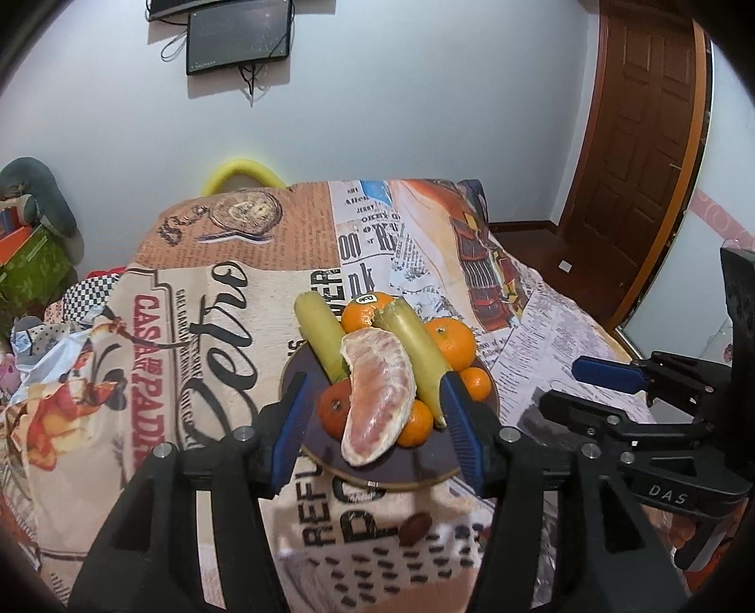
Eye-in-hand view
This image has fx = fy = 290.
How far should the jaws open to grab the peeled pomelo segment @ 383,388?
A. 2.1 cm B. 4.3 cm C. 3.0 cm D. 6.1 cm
B.
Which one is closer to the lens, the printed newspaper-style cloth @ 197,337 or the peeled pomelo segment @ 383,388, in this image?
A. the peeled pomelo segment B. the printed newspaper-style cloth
A.
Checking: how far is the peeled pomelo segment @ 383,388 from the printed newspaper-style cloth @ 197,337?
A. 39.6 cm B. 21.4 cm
B.
